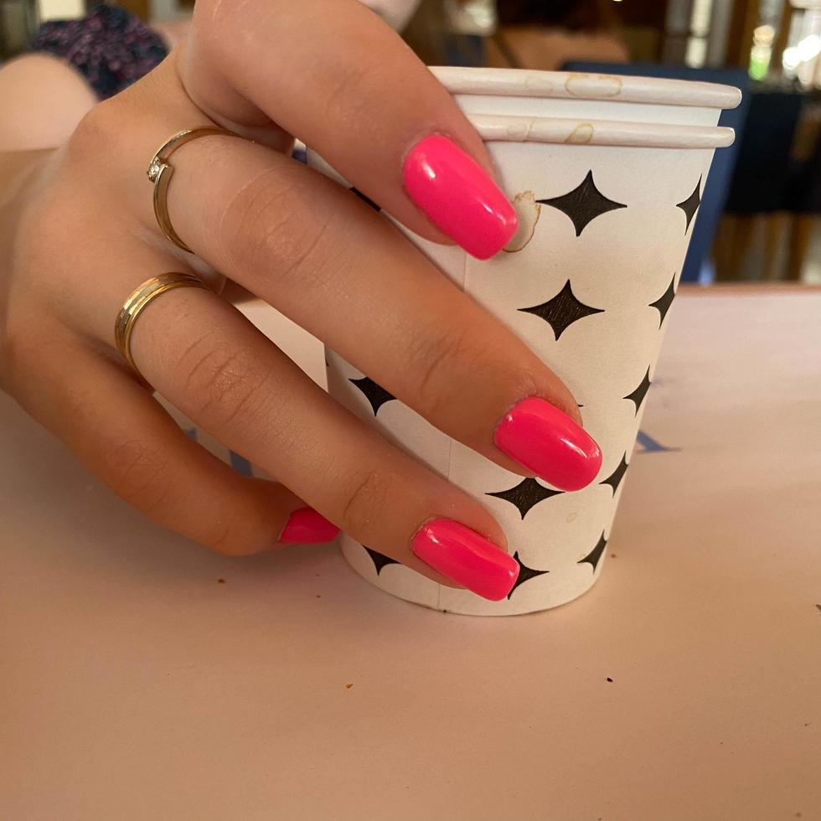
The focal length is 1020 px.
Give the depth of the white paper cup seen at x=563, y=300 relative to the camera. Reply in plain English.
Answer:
The distance from the camera to the white paper cup seen at x=563, y=300 is 16.1 centimeters.
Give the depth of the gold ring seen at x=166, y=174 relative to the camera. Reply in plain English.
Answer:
The distance from the camera to the gold ring seen at x=166, y=174 is 17.7 centimeters.
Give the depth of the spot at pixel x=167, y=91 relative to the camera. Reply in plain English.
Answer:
The distance from the camera to the spot at pixel x=167, y=91 is 18.7 centimeters.
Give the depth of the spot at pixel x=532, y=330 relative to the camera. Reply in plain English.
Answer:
The distance from the camera to the spot at pixel x=532, y=330 is 16.3 centimeters.
